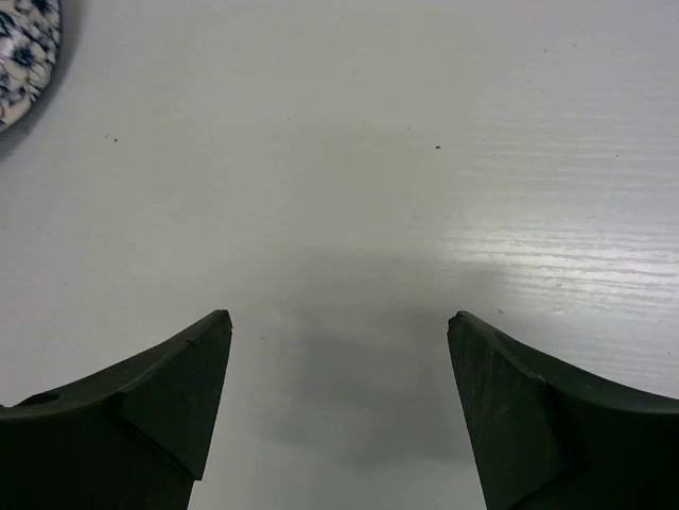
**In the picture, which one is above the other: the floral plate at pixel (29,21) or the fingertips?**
the floral plate at pixel (29,21)

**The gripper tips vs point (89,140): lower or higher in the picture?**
lower

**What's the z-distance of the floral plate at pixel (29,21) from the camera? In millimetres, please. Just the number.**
279

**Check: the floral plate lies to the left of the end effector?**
yes

